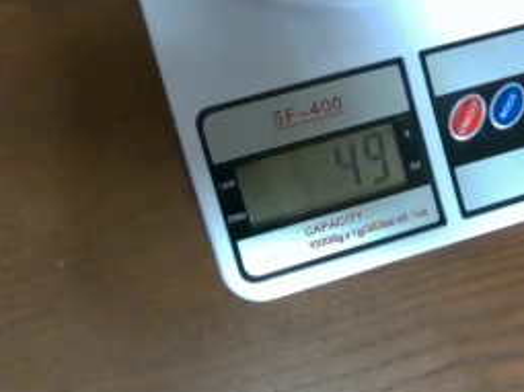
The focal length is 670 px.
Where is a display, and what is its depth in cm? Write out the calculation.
Location: (348, 167)
Opposite edges: (243, 197), (399, 153)
Apparent span = sqrt((399 - 243)^2 + (197 - 153)^2) = 162 px
True span ≈ 5.1 cm
Depth = focal length * true span / apparent span = 670 * 5.1 / 162 = 21.1 cm
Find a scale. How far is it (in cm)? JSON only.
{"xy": [401, 74], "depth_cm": 21.0}
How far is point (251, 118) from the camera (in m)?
0.203
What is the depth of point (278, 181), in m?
0.205
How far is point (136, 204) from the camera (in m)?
0.217
